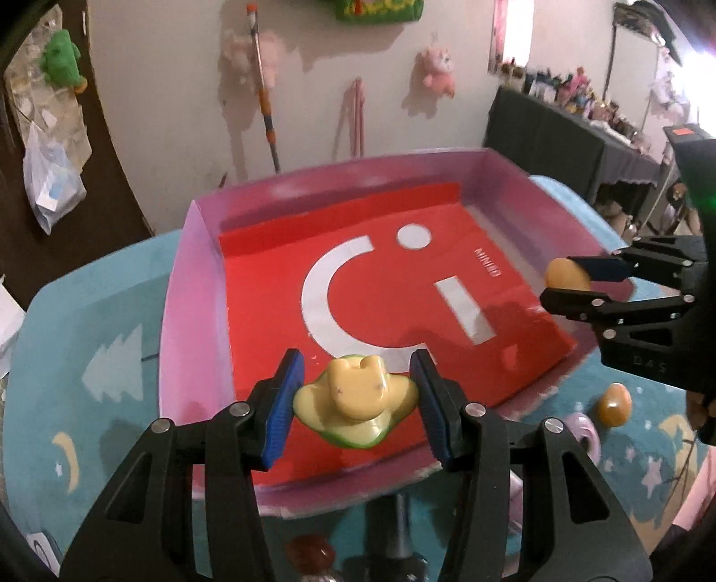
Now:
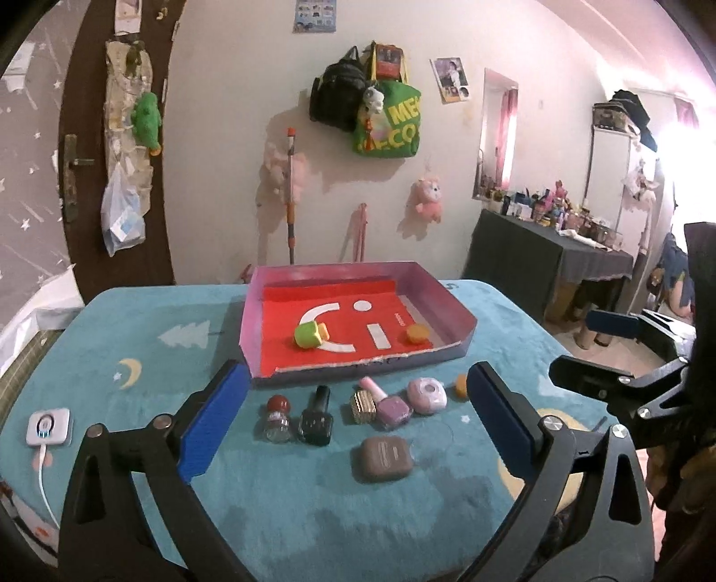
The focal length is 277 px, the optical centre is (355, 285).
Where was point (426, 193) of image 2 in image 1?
[435, 63]
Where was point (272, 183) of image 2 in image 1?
[236, 73]
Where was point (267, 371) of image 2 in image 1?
hidden
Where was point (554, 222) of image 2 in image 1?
[580, 110]
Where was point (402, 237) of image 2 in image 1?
[408, 115]
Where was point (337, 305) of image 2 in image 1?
[367, 243]
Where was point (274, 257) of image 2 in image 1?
[253, 159]
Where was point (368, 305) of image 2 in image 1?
[424, 236]
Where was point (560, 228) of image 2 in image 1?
[588, 118]
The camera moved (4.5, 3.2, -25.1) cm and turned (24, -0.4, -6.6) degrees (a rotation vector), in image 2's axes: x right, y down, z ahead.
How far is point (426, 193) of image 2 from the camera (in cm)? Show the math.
Same point in image 1: (435, 63)
Lens distortion: too large to triangulate
Depth: about 136.9 cm
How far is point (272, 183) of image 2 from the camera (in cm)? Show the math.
Same point in image 1: (236, 73)
Lens distortion: too large to triangulate
Depth: about 121.5 cm
